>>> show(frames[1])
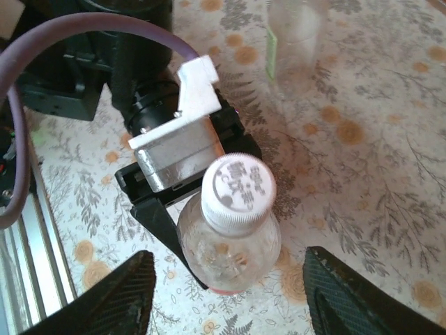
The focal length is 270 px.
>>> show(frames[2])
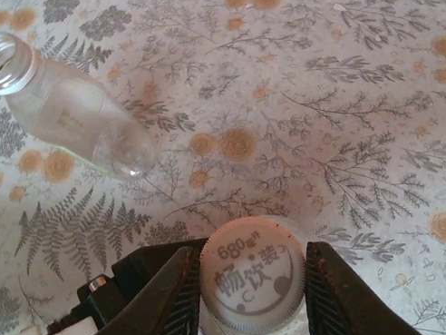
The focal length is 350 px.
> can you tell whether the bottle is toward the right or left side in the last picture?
Left.
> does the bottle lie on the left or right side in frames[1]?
Right.
